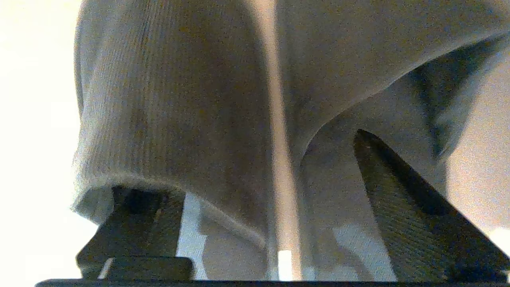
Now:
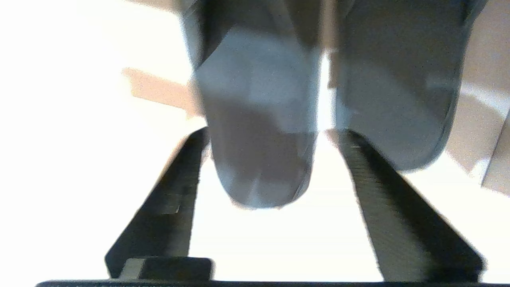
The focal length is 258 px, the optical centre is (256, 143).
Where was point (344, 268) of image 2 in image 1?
out of view
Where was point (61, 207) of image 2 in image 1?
out of view
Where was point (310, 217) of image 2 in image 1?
out of view
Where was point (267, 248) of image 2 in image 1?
out of view
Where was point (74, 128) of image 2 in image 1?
out of view
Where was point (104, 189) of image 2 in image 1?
out of view
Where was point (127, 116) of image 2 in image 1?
[52, 252]
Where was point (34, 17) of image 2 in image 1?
out of view
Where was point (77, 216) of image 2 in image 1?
out of view
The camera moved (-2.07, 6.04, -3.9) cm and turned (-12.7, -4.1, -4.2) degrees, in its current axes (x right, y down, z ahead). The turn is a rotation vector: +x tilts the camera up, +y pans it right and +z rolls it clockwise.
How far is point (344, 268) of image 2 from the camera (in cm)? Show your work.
Same point in image 1: out of view, so can't triangulate
Depth by eye ≈ 30.2 cm
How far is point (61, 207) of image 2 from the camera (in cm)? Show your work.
Same point in image 1: out of view, so can't triangulate
Depth by eye ≈ 30.5 cm
